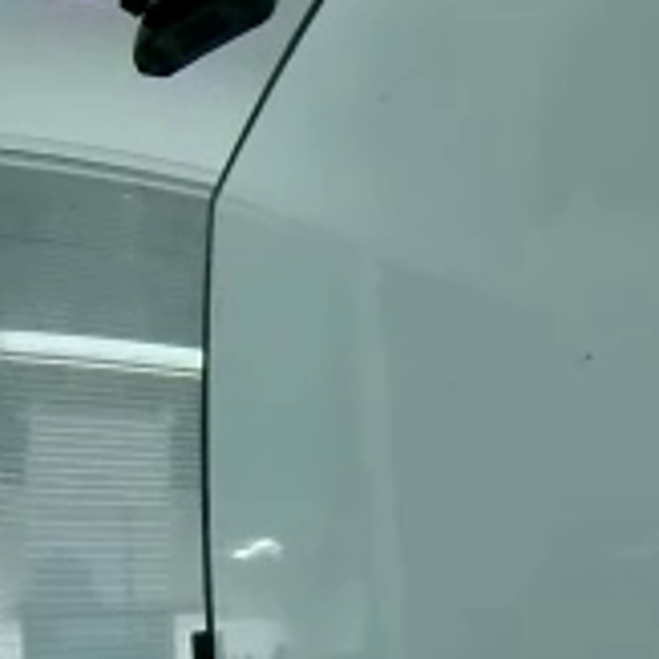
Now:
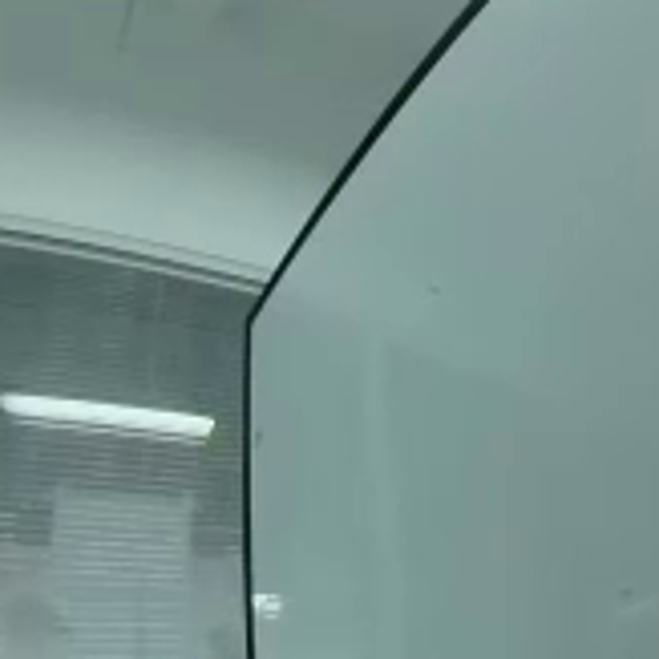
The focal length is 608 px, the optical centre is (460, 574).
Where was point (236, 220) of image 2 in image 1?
[201, 122]
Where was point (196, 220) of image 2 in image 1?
[171, 138]
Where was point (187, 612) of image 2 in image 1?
[167, 551]
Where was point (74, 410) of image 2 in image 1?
[46, 334]
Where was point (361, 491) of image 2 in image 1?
[302, 350]
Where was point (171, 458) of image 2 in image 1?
[148, 380]
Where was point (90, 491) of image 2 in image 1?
[64, 416]
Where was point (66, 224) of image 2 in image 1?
[36, 146]
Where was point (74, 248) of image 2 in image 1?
[45, 171]
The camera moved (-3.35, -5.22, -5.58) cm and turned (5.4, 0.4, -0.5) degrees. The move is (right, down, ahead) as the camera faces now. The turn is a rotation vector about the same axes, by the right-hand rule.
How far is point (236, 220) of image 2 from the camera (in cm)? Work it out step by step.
Same point in image 1: (201, 122)
Lens distortion: too large to triangulate
Estimated depth ≈ 157.1 cm
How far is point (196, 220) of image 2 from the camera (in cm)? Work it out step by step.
Same point in image 1: (171, 138)
Lens distortion: too large to triangulate
Estimated depth ≈ 149.3 cm
